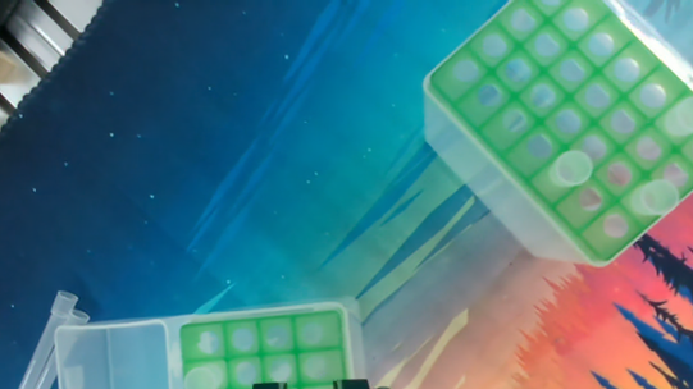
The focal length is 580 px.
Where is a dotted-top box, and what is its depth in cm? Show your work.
Location: (552, 87)
Opposite edges: (513, 180), (649, 49)
Apparent size = sqrt((649 - 513)^2 + (180 - 49)^2) = 189 px
True size ≈ 8.5 cm
Depth = focal length * true size / apparent size = 580 * 8.5 / 189 = 26.1 cm
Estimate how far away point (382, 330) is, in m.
0.41
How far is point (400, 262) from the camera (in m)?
0.42
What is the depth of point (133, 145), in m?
0.45
